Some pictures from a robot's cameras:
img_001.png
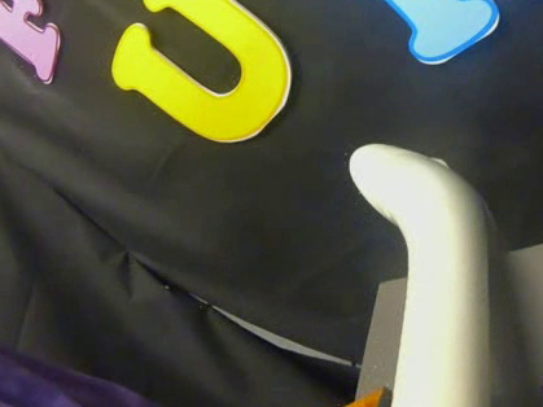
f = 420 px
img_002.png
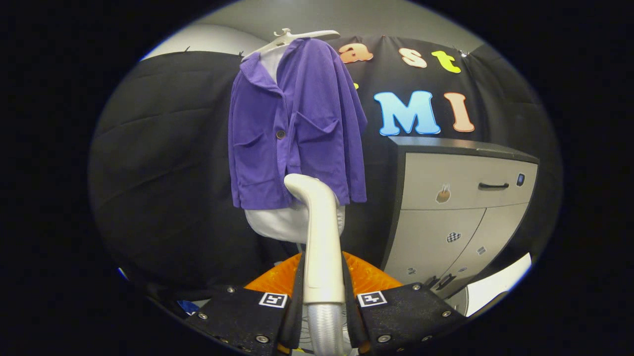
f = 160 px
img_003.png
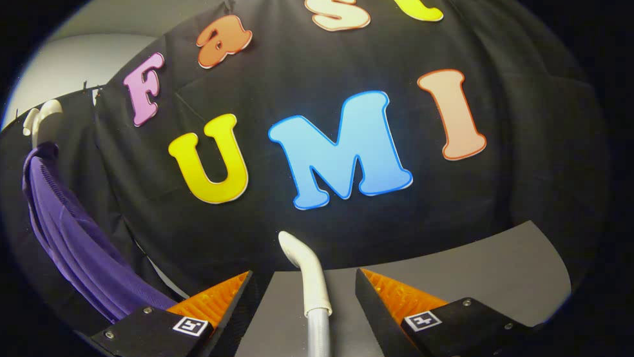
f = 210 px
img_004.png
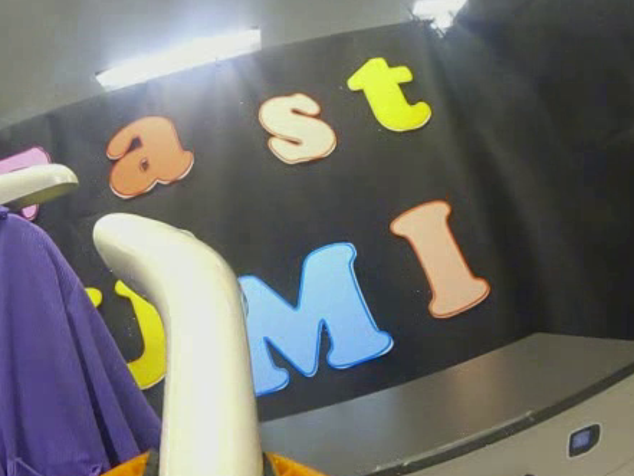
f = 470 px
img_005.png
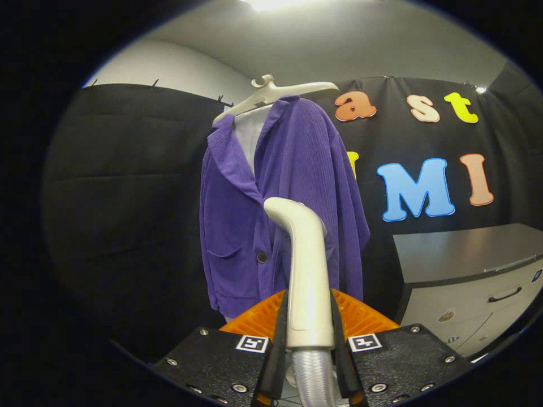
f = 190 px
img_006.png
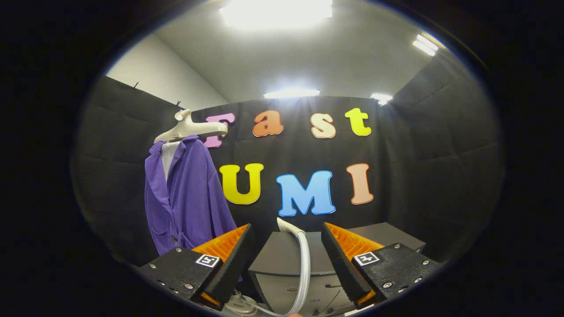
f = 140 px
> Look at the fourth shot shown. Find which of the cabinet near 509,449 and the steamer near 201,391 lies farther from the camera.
the cabinet
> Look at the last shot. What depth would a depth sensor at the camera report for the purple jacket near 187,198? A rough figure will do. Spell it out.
thirty-three centimetres
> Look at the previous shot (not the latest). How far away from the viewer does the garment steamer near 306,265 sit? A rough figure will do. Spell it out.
twelve centimetres
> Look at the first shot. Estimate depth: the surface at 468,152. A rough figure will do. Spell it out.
forty-seven centimetres
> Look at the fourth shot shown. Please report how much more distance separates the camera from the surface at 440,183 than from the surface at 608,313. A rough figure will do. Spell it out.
twenty-six centimetres
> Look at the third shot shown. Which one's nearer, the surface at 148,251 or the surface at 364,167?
the surface at 364,167
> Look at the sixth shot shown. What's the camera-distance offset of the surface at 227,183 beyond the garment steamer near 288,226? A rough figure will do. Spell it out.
thirty-seven centimetres
